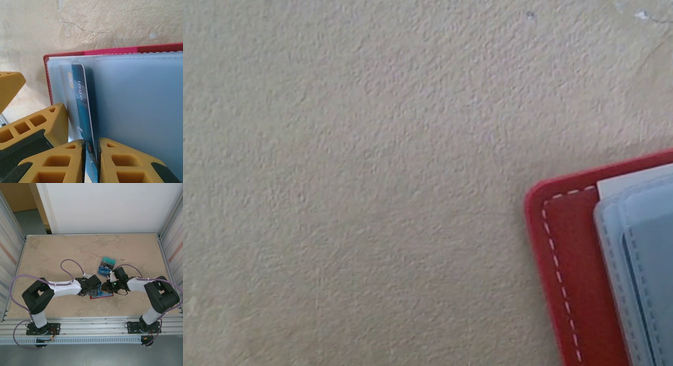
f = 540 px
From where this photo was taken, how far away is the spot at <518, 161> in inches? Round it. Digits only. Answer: 4
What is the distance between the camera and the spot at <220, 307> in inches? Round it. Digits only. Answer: 4
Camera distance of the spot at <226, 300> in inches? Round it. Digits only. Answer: 4
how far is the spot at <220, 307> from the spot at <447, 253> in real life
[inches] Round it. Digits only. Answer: 2
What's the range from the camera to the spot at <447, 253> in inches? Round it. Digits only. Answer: 4
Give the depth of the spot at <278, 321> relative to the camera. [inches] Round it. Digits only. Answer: 4
